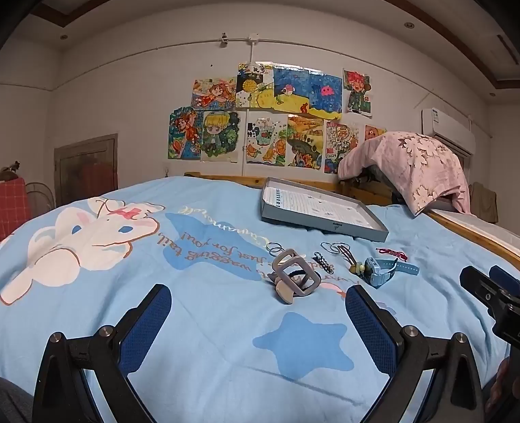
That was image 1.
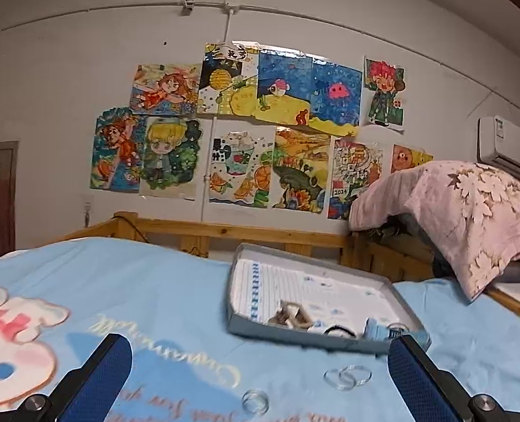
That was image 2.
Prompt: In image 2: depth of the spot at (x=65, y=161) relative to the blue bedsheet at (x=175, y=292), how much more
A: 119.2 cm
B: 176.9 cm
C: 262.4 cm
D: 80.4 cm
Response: D

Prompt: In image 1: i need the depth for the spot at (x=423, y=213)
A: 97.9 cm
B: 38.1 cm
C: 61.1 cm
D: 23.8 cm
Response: C

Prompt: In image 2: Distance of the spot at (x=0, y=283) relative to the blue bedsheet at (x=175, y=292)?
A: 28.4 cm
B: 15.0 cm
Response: A

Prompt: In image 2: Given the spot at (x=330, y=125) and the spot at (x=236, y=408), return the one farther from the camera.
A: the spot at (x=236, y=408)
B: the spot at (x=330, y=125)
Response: B

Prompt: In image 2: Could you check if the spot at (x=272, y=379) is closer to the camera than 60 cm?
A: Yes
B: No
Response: A

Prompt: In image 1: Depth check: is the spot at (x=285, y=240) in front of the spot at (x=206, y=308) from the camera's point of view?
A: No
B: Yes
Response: A

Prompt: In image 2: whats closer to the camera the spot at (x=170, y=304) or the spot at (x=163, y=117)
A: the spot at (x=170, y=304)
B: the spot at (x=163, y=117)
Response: A

